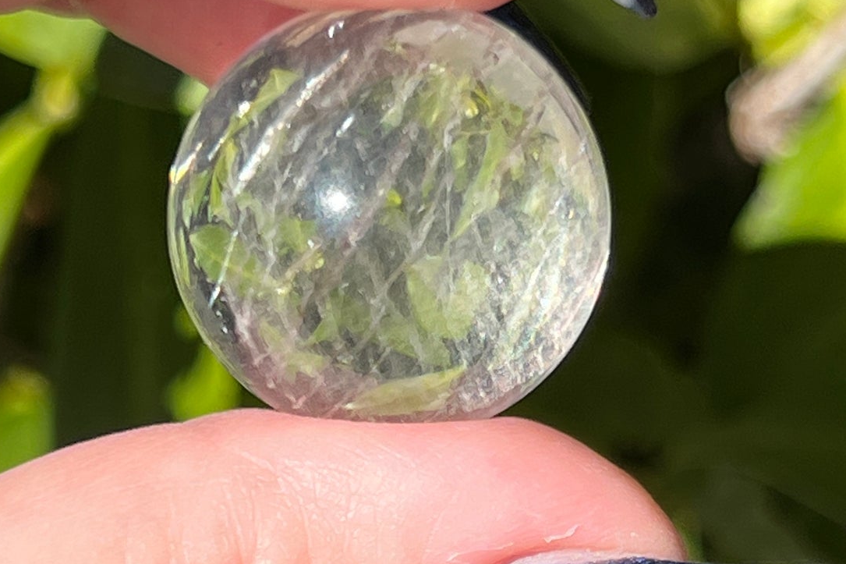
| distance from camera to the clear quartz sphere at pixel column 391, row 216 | 12.4 cm. |
